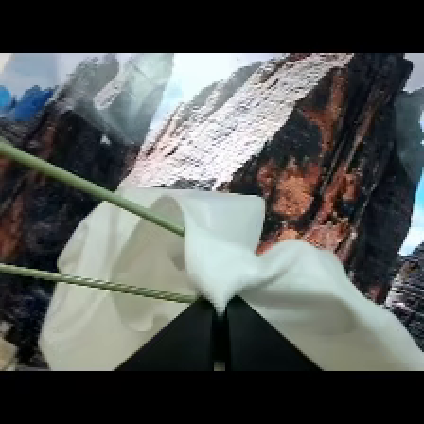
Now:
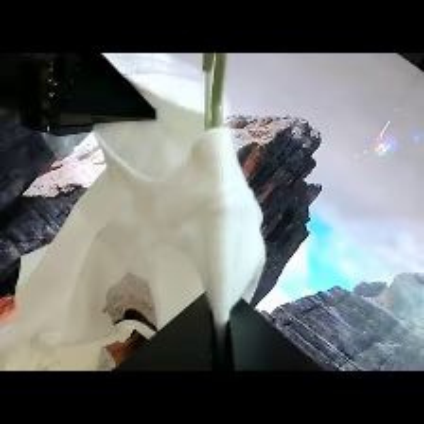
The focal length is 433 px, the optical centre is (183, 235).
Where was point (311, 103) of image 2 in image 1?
out of view
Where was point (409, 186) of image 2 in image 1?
out of view
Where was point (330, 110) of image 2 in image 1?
out of view
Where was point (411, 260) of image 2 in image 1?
out of view
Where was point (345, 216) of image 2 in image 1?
out of view
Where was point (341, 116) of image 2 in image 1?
out of view
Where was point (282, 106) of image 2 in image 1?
out of view
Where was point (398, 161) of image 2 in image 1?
out of view
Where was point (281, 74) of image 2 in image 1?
out of view
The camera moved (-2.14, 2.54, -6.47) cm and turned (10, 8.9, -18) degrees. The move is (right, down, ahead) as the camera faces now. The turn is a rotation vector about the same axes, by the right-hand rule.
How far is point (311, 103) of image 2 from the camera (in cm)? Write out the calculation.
In image 1: out of view, so can't triangulate
Depth by eye ≈ 53.4 cm
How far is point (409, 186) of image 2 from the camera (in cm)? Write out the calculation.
In image 1: out of view, so can't triangulate
Depth by eye ≈ 50.3 cm
